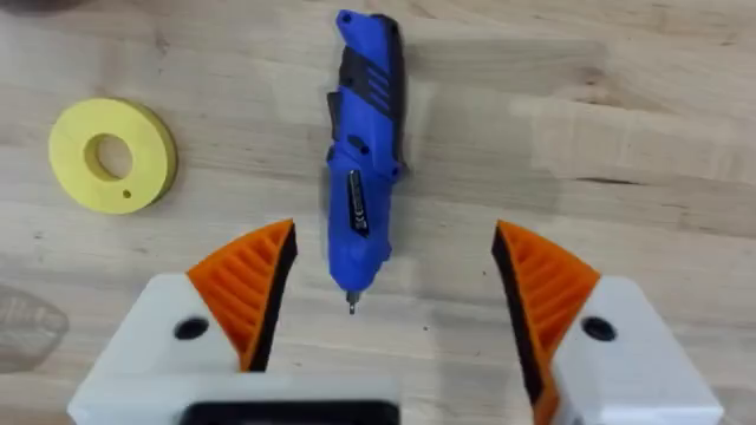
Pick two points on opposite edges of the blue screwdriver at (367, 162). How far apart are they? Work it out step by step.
Real span ~ 5.4 cm
Opposite edges: (327, 161), (400, 163)
Span in pixels = sqrt((400 - 327)**2 + (163 - 161)**2) = 73 px
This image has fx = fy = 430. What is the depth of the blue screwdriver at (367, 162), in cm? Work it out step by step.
Distance = focal length * real span / span in pixels = 430 * 5.4 / 73 = 31.8 cm
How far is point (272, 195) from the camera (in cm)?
35.5
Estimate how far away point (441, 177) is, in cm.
35.3
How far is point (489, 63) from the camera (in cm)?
33.2
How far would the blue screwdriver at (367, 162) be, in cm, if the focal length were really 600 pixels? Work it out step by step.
Distance = focal length * real span / span in pixels = 600 * 5.4 / 73 = 44.4 cm
